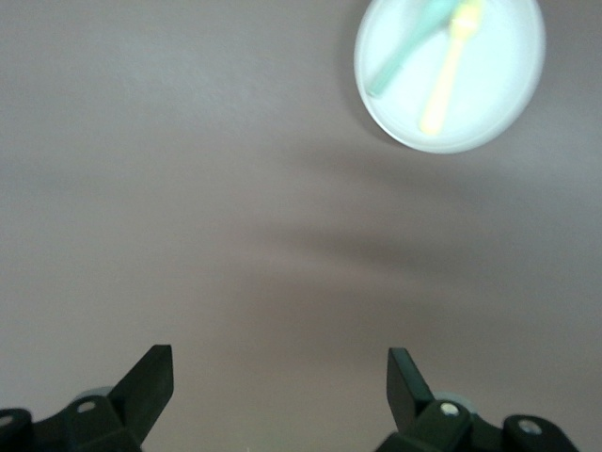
The TCP must translate sideways to align with the plate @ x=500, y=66, by 0.235 m to the right.
Measured in the wrist cam image, the plate's vertical distance from the end effector's aim line is 0.227 m up.
The plate lies ahead of the gripper tips, along the gripper axis, by 0.271 m.
